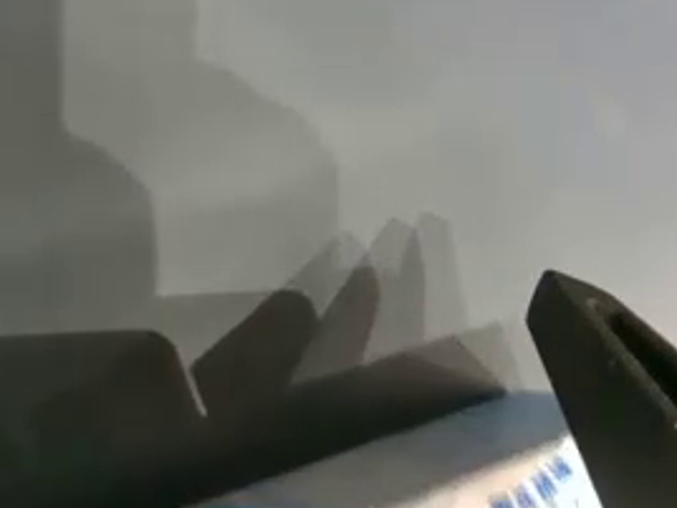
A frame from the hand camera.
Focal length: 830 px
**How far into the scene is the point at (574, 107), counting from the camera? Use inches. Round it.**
8 in.

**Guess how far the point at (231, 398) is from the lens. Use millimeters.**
160 mm.

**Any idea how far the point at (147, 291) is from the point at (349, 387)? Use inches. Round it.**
2 in.

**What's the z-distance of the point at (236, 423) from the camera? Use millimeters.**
161 mm.

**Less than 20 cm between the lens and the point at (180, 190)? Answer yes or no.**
Yes.

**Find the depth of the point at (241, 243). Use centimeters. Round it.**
16 cm.

